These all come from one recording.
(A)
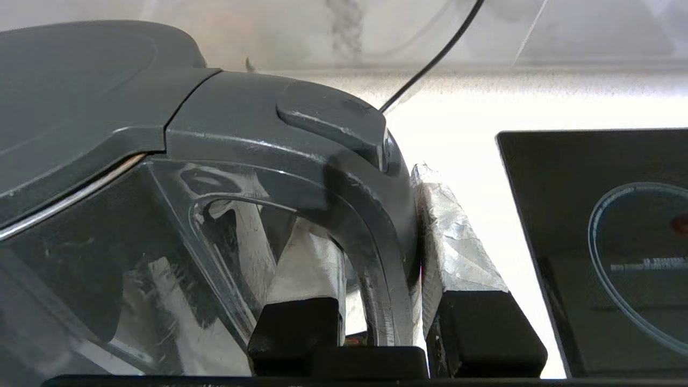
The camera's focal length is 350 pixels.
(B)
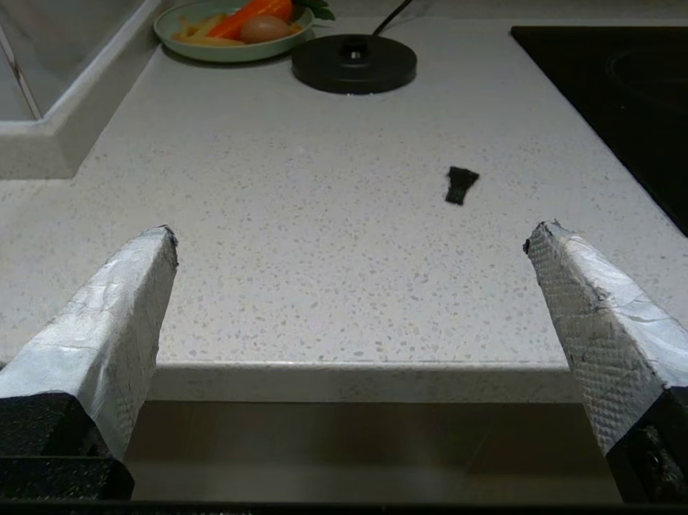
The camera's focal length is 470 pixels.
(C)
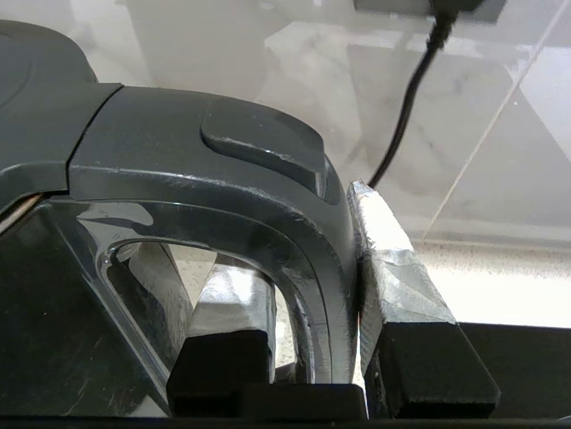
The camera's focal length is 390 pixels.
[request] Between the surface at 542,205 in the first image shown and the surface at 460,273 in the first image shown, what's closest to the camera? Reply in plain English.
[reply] It's the surface at 460,273 in the first image shown.
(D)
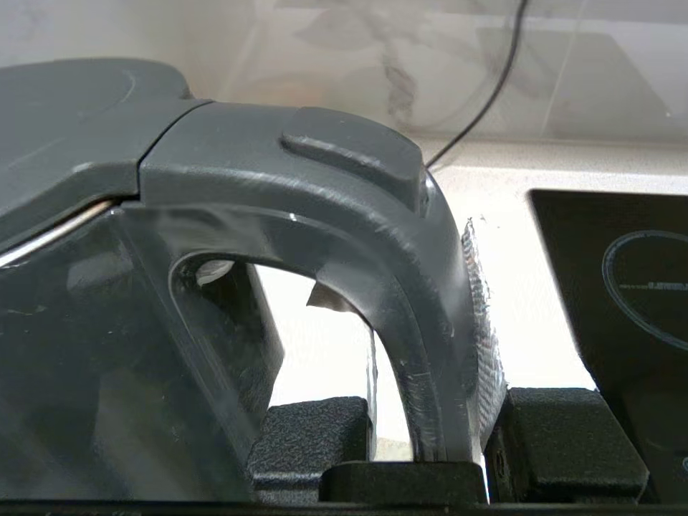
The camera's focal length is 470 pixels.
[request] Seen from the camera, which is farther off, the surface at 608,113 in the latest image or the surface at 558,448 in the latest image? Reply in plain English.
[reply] I'd go with the surface at 608,113 in the latest image.
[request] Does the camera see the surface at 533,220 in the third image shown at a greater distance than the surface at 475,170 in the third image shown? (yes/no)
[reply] yes
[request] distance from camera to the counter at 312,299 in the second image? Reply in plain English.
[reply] It's roughly 28.3 centimetres from the lens.
